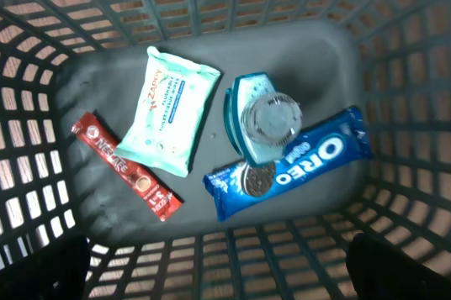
If something struck the blue packet near (331,144) on its left as seen in the photo, would the blue packet near (331,144) move toward the edge or the middle of the frame?
the edge
Suppose the blue packet near (331,144) is moved to where the pale green-and-white packet near (156,145) now sits. Which way does it go in the image, right or left?
left
From the camera's view, which way would the pale green-and-white packet near (156,145) have to be slid to move it toward the gripper, right or left?
right
In image coordinates where y increases downward, which object has the smaller y value: the pale green-and-white packet near (156,145) or the red sachet near (161,200)?
the pale green-and-white packet
